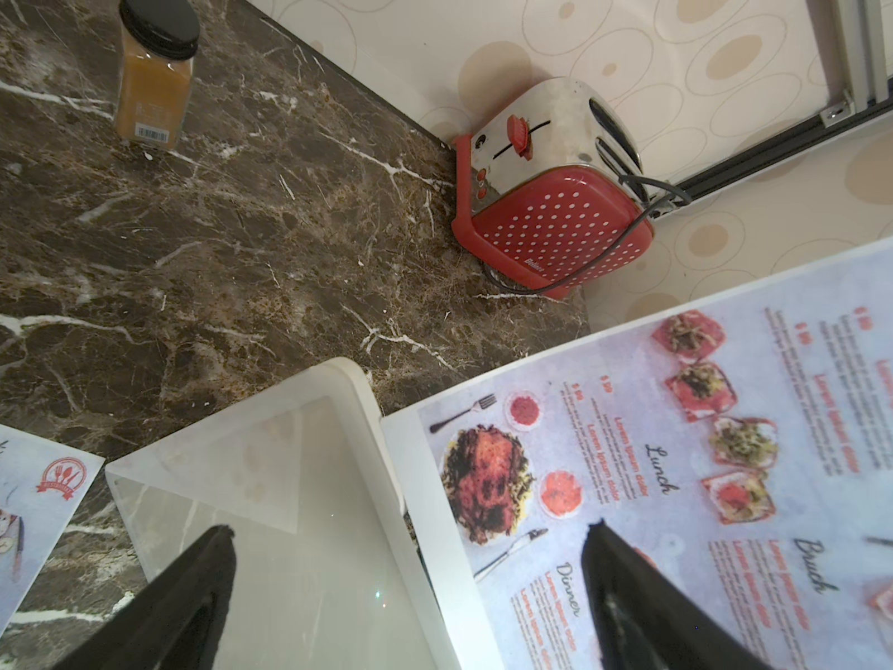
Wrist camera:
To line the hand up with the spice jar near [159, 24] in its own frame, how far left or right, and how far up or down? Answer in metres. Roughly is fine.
0.15 m left, 0.14 m up
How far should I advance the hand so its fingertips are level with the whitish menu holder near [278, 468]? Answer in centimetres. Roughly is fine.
5 cm
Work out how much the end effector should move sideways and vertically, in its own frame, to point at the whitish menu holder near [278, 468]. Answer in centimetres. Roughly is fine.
5 cm left, 3 cm down
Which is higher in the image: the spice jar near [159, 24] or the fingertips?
the spice jar near [159, 24]
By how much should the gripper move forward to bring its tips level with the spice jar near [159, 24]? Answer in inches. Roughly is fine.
9 in
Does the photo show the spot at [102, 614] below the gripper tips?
yes
